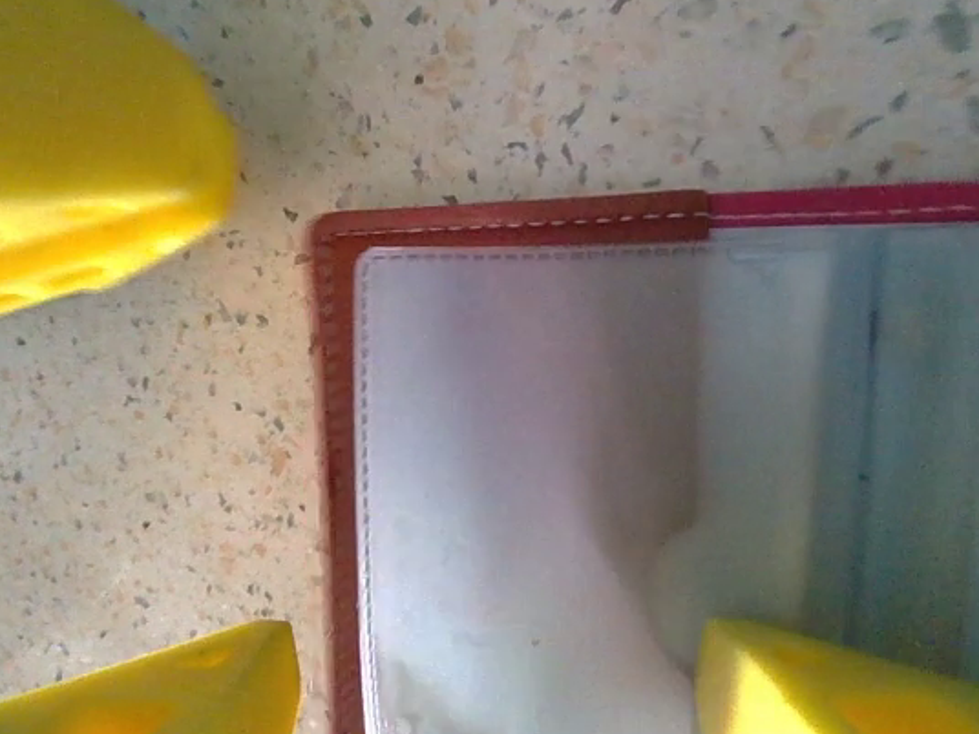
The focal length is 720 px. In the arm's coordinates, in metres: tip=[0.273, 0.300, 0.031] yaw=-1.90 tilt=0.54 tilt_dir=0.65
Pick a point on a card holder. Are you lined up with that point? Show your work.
Card holder: pixel (519, 492)
Going straight down, the gripper lands at: (545, 600)
Error right in the image ≈ -0.005 m
Error up in the image ≈ 0.016 m
Image right, in the arm's axes = (cos(yaw), sin(yaw)) = (cos(-1.90), sin(-1.90)) = (-0.323, -0.946)
Image up, in the arm's axes = (-sin(yaw), cos(yaw)) = (0.946, -0.323)
Move = error right · image right + error up · image up = -0.005 · (-0.323, -0.946) + 0.016 · (0.946, -0.323) = (0.017, 0.000) m
New position = tip + move = (0.273, 0.300) + (0.017, 0.000) = (0.290, 0.300) m
Length of the move = √(0.017² + 0.000²) = 0.017 m
Lined up (within 0.02 m)? 0.017 < 0.02, so yes
